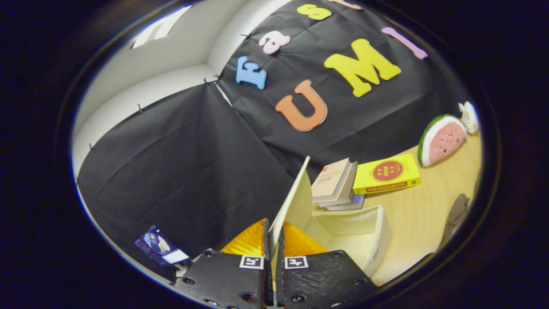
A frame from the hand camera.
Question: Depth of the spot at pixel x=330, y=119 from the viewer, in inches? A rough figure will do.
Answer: About 30 in

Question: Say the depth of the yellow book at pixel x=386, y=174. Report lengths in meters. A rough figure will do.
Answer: About 0.41 m

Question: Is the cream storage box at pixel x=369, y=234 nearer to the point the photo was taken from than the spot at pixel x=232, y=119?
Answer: Yes

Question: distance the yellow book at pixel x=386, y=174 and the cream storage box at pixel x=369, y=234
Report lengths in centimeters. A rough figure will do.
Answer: About 28 cm

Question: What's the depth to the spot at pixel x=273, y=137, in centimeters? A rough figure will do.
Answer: About 105 cm

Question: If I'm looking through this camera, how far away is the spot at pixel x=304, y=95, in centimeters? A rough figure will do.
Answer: About 77 cm

